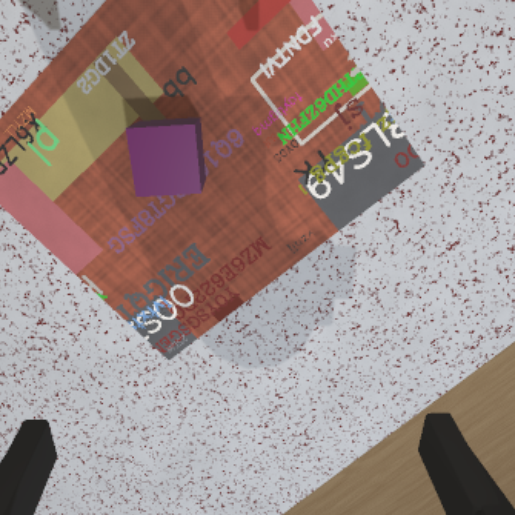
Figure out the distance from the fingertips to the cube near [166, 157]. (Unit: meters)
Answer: 0.280
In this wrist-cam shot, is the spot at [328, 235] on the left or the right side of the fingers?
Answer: right
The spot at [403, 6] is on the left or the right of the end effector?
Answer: right
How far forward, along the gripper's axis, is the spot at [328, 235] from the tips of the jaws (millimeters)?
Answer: 319
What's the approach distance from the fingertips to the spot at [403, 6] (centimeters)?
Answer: 33.0
